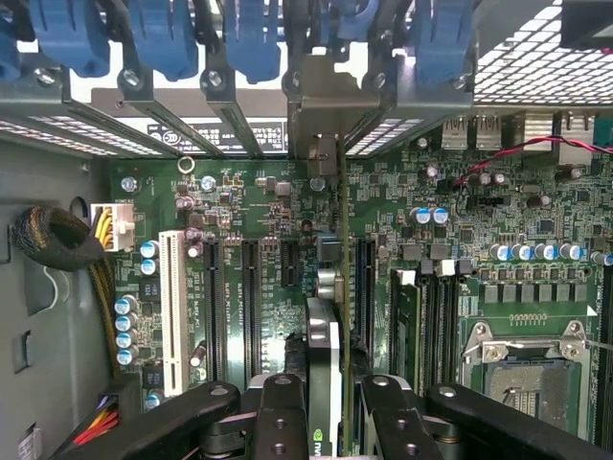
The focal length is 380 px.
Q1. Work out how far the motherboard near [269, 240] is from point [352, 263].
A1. 4.7 cm.

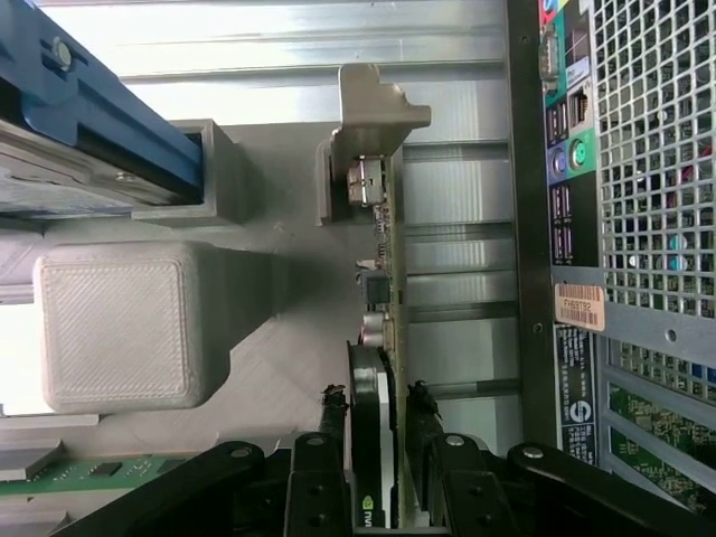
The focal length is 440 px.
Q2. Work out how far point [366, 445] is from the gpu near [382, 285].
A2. 5.0 cm.

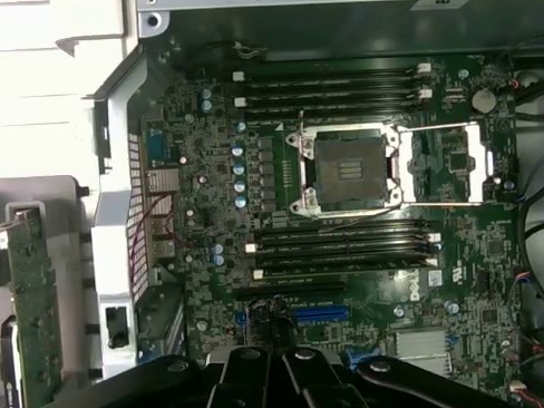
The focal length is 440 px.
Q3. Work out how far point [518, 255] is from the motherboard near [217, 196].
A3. 26.0 cm.

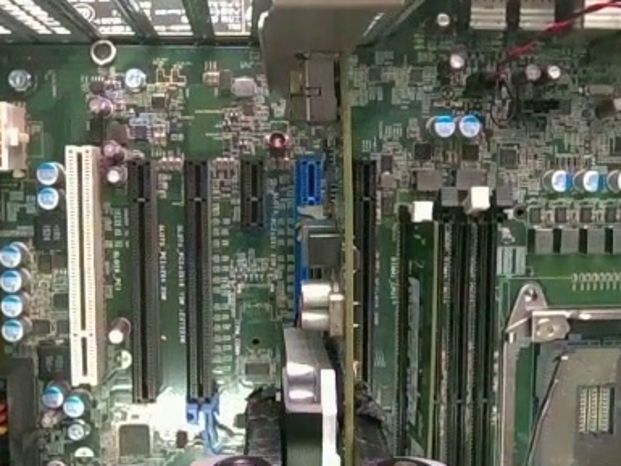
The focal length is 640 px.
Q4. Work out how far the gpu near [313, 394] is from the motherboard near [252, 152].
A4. 12.6 cm.

